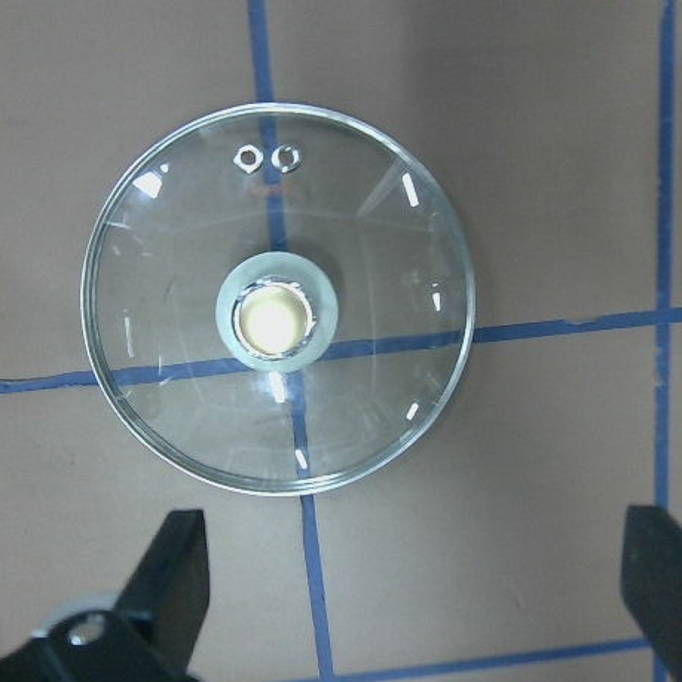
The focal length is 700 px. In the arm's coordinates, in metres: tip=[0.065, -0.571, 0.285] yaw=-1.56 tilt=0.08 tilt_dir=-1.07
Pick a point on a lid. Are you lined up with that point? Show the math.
Lid: at (278, 281)
Where the gripper would land: (359, 342)
Gap right in the picture: about -0.046 m
Gap up in the picture: about 0.041 m
Picture right, in the arm's axes = (cos(yaw), sin(yaw)) = (cos(-1.56), sin(-1.56)) = (0.011, -1.000)
Picture up, in the arm's axes = (-sin(yaw), cos(yaw)) = (1.000, 0.011)
Move = gap right * picture right + gap up * picture up = -0.046 * (0.011, -1.000) + 0.041 * (1.000, 0.011) = (0.040, 0.046) m
Target = tip + move = (0.065, -0.571) + (0.040, 0.046) = (0.105, -0.525) m
Distance to move = sqrt(0.040^2 + 0.046^2) = 0.061 m
Lined up (within 0.02 m)? 0.061 >= 0.02, so no
